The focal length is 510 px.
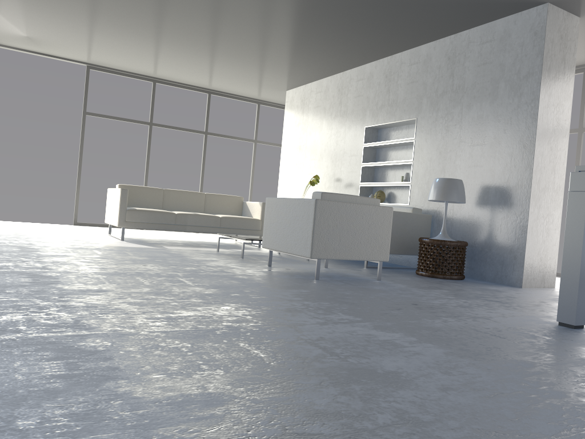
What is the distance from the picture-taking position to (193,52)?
6.77 m

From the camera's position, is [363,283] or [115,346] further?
[363,283]

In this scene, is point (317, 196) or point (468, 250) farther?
point (468, 250)

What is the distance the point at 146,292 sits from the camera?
2590 millimetres

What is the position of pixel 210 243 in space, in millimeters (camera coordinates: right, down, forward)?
(-1050, 311, 6490)

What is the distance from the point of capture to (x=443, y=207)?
5290 millimetres

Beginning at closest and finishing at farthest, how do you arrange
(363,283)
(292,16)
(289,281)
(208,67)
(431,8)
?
1. (289,281)
2. (363,283)
3. (431,8)
4. (292,16)
5. (208,67)

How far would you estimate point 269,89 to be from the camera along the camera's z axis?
27.6 feet

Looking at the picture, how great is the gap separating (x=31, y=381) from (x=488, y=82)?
4.78m

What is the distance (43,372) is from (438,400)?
1045mm

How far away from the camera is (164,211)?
5971 millimetres

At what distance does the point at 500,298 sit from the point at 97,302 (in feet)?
8.88

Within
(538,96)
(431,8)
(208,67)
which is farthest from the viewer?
(208,67)

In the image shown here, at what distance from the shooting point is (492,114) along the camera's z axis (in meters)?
4.83

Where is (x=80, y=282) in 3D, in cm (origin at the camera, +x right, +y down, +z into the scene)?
(-115, 34, 274)

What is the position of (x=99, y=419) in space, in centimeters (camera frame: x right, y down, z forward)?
(-40, 42, 106)

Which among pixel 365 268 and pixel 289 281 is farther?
pixel 365 268

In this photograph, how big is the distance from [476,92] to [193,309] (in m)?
3.93

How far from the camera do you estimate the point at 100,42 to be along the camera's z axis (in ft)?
21.9

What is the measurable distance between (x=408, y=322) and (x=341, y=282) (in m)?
1.33

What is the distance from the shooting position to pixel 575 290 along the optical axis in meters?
2.63

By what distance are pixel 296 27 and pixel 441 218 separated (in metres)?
2.58

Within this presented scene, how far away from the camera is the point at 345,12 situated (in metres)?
5.00
